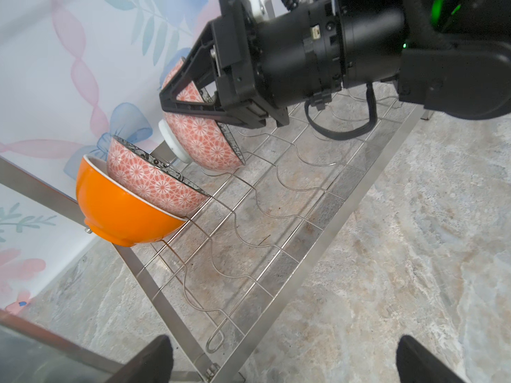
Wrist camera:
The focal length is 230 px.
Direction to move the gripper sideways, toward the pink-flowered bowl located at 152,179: left.
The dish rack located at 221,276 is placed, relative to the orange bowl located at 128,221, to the right in this shot.
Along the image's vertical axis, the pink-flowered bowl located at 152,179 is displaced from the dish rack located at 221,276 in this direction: up.
